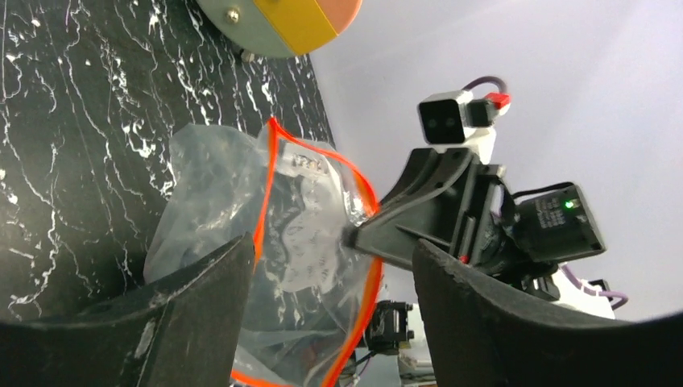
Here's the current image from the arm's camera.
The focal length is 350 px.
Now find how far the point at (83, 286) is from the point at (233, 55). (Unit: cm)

42.5cm.

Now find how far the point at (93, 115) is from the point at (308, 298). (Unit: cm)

30.0cm.

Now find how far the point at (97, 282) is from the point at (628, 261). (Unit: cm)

88.5cm.

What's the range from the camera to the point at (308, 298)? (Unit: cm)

22.7cm.

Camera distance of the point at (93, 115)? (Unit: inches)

13.8in.

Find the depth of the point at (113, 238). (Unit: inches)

13.4in.

